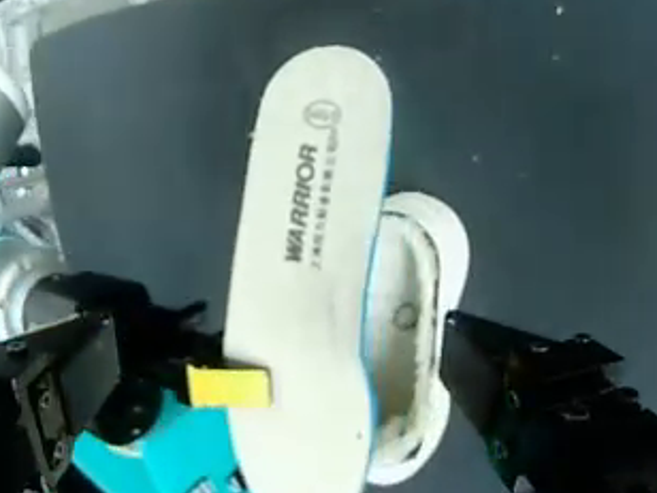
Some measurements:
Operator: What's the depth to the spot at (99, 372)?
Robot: 3.5 inches
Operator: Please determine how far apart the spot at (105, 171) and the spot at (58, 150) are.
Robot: 5.2 inches
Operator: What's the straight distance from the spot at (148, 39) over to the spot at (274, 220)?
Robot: 11.9 inches
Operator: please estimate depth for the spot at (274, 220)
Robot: 7.8 inches
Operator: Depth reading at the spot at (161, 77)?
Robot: 15.4 inches
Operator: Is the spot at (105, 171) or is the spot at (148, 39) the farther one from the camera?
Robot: The spot at (105, 171)
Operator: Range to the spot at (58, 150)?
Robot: 21.7 inches
